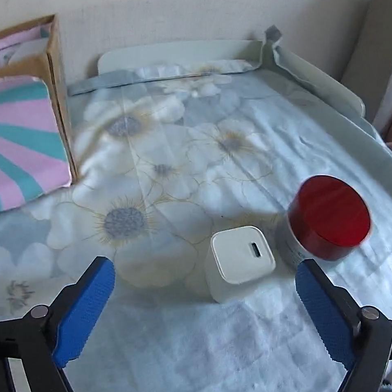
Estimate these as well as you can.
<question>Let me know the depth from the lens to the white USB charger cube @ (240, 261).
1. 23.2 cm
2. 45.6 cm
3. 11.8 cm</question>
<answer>3</answer>
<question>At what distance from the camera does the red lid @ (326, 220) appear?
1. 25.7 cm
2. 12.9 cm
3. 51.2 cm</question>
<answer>2</answer>
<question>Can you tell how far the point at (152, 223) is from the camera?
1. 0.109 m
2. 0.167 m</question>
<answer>2</answer>
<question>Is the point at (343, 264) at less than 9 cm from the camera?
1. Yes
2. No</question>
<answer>2</answer>
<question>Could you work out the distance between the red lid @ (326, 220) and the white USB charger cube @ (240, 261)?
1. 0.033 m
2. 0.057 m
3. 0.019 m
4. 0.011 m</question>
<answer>2</answer>
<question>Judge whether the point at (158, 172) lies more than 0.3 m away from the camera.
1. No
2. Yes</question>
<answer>1</answer>
